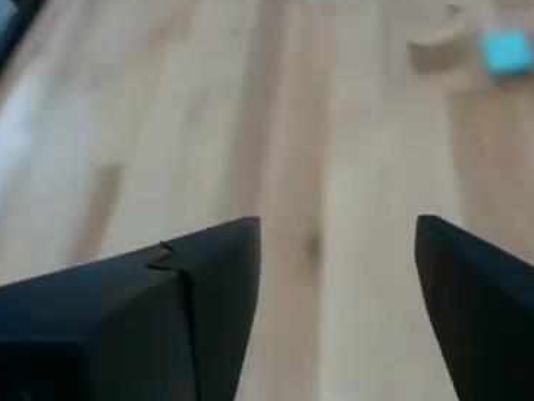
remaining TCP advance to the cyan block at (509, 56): 0.247 m
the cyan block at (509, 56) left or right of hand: Right
